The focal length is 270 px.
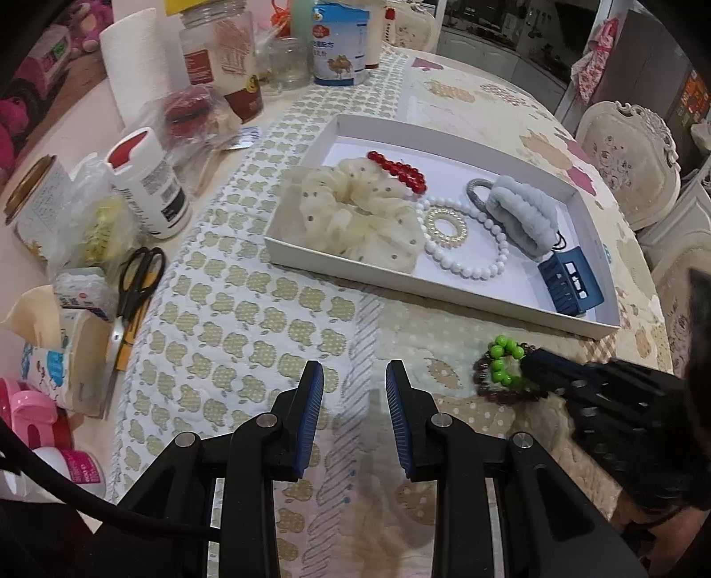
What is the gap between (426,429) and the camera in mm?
77

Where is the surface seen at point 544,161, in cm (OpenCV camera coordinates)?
(31.7, -23.2, 33.6)

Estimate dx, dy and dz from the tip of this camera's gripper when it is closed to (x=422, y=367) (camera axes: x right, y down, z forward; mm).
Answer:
(47, 14, 56)

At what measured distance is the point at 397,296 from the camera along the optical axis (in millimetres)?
209

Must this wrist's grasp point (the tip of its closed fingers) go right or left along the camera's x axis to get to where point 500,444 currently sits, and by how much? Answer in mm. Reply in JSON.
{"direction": "right", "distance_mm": 45}

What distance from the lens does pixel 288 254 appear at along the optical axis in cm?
19.5

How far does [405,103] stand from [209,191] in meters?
0.34

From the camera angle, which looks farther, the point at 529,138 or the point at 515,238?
the point at 529,138

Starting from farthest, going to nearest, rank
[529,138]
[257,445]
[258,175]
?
[529,138] > [258,175] > [257,445]

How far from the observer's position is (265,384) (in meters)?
0.17

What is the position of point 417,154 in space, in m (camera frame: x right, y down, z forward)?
(0.074, -0.174, 0.290)

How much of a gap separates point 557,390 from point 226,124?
40.7cm

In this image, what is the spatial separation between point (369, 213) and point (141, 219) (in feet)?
0.70

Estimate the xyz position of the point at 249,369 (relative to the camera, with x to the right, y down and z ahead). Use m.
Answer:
(-0.074, 0.049, 0.177)

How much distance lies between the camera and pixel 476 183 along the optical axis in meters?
0.27

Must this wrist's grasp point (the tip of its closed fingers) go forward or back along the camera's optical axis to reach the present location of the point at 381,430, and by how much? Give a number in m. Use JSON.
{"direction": "forward", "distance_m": 0.035}

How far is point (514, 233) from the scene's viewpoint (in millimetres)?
228

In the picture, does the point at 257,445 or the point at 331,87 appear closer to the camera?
the point at 257,445

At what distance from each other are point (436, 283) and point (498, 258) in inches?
3.68

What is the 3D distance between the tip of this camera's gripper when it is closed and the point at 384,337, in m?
0.07

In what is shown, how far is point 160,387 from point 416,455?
19.2 cm

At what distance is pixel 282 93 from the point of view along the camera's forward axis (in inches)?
14.73

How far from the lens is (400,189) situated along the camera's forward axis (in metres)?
0.22

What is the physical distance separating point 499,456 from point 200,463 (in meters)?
0.09

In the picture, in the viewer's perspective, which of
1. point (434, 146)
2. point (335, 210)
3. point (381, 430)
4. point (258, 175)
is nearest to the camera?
point (381, 430)

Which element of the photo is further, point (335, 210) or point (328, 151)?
point (328, 151)

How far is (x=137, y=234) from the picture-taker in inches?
7.93
